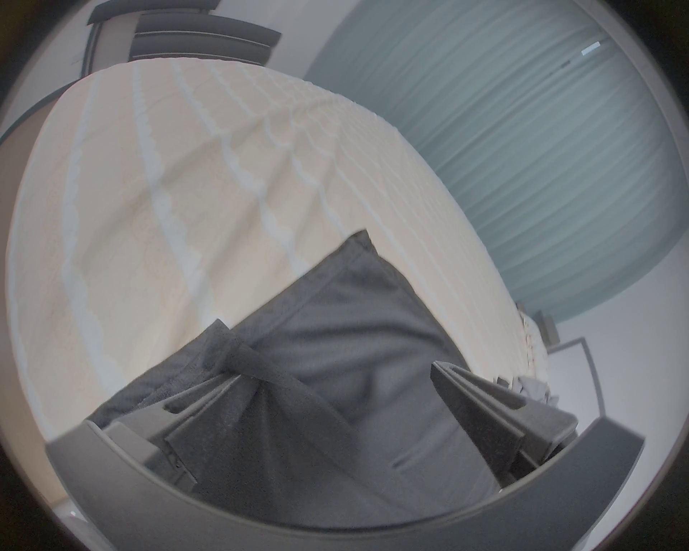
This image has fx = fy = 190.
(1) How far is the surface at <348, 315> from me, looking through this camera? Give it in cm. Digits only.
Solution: 15.3
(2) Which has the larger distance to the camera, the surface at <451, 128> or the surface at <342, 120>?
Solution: surface at <451, 128>
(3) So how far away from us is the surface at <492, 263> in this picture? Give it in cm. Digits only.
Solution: 86.2
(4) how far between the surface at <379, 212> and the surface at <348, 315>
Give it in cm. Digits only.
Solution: 17.9
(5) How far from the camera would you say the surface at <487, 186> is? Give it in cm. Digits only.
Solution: 103.9
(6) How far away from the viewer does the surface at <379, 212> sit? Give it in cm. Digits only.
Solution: 26.8
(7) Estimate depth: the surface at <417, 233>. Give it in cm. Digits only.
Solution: 32.0
